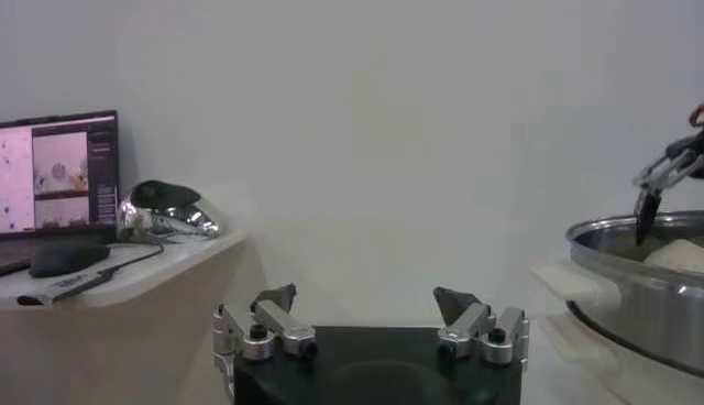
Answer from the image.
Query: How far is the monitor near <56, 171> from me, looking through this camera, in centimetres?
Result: 73.3 centimetres
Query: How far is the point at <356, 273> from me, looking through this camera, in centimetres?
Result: 70.9 centimetres
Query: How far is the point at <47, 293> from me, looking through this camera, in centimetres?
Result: 36.7 centimetres
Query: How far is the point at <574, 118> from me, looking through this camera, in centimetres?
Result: 62.3 centimetres
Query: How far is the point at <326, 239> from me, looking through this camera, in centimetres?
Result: 71.1 centimetres
